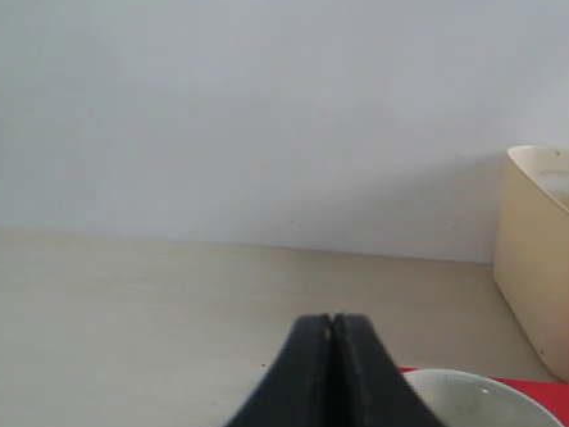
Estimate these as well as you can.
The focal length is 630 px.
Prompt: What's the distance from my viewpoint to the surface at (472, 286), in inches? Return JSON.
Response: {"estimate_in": 26.0}

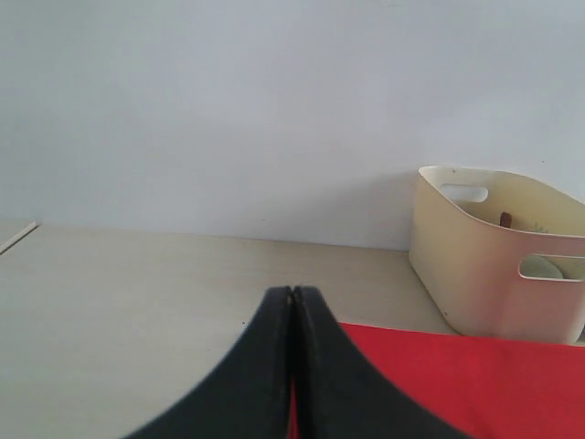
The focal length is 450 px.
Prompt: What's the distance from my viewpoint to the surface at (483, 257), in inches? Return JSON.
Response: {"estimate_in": 18.9}

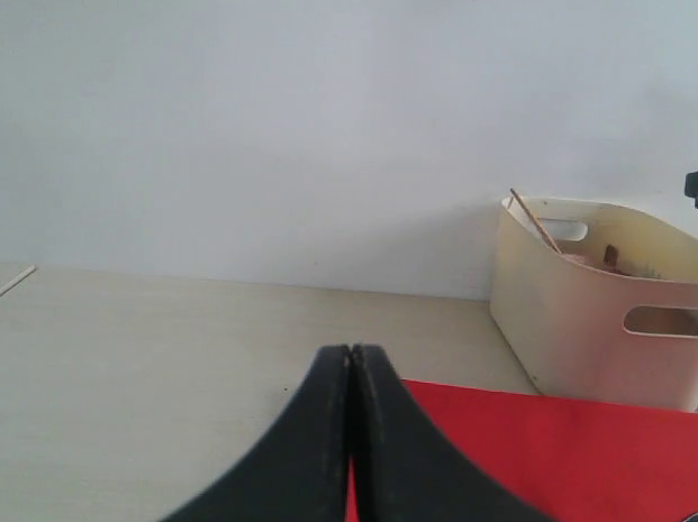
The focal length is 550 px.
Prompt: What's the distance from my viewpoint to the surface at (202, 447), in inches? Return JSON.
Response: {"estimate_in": 16.9}

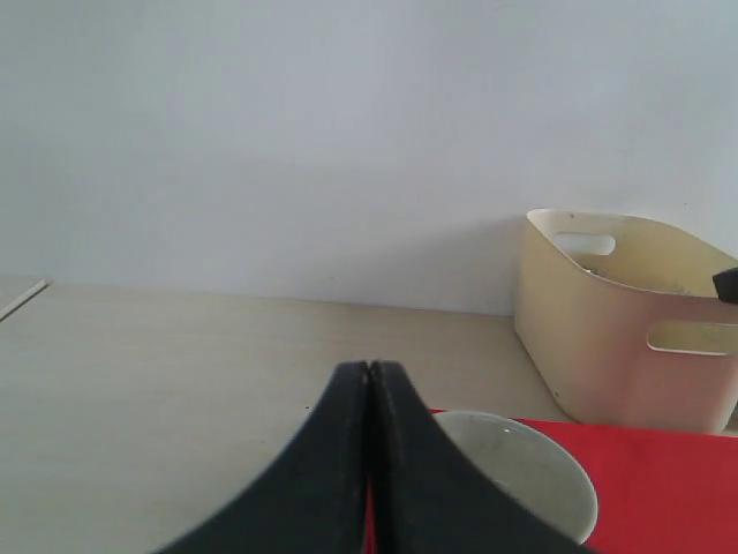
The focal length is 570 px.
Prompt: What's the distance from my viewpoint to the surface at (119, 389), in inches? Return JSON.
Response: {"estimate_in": 19.9}

